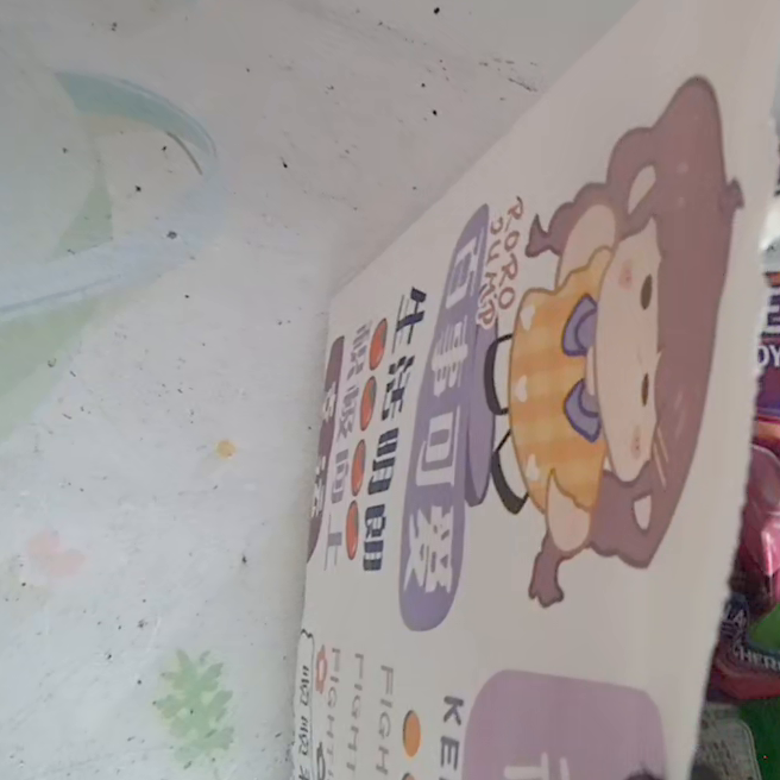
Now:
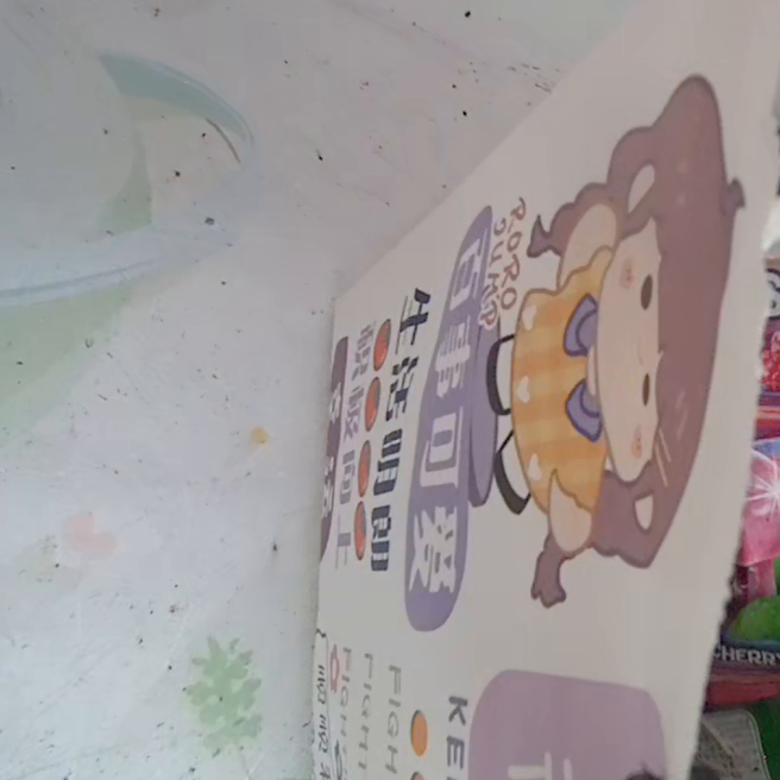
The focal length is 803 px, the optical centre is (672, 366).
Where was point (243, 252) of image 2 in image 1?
[206, 265]
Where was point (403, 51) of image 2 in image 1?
[370, 52]
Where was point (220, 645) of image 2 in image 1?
[190, 657]
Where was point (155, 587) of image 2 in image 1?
[123, 603]
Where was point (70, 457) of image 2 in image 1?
[35, 476]
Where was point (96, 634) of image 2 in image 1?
[65, 651]
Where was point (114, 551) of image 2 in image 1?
[81, 568]
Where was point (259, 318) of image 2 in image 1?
[225, 330]
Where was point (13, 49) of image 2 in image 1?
out of view
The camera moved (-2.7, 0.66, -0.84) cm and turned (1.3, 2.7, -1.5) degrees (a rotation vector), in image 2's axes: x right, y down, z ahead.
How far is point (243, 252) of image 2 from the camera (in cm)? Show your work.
Same point in image 1: (206, 265)
Lens distortion: small, but non-square pixels can throw off triangulation
Estimated depth ≈ 30.7 cm
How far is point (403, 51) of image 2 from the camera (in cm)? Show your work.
Same point in image 1: (370, 52)
Lens distortion: small, but non-square pixels can throw off triangulation
Estimated depth ≈ 36.5 cm
